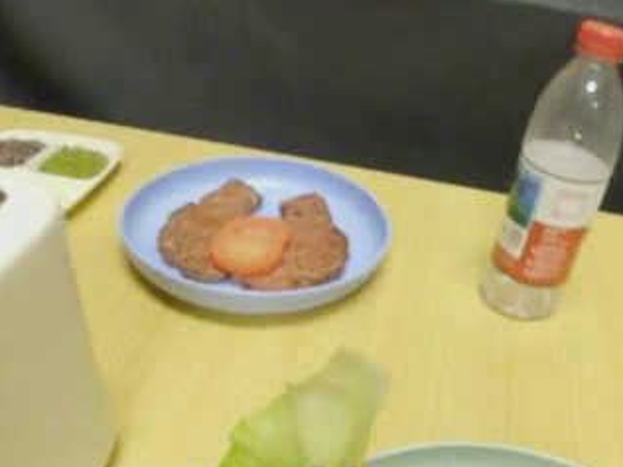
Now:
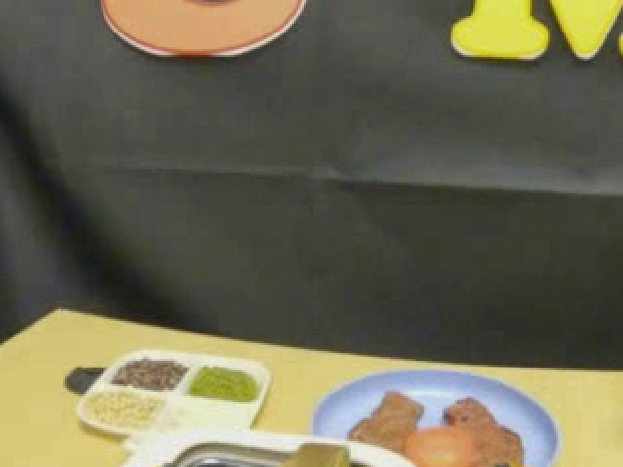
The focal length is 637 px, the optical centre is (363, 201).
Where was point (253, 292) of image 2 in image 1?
[146, 86]
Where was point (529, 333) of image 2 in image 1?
[422, 147]
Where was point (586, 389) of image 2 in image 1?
[457, 206]
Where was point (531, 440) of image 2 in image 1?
[358, 246]
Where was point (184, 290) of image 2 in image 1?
[79, 78]
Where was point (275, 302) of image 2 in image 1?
[166, 96]
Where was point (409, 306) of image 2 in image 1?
[297, 106]
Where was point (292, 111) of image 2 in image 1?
out of view
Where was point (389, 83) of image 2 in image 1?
out of view
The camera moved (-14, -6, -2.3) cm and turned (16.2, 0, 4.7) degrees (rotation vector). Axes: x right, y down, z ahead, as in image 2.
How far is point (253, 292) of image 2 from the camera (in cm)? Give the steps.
Match in image 1: (146, 86)
Lens distortion: too large to triangulate
Depth by eye ≈ 81.1 cm
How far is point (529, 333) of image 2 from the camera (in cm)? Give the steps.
Match in image 1: (422, 147)
Lens distortion: too large to triangulate
Depth by eye ≈ 78.9 cm
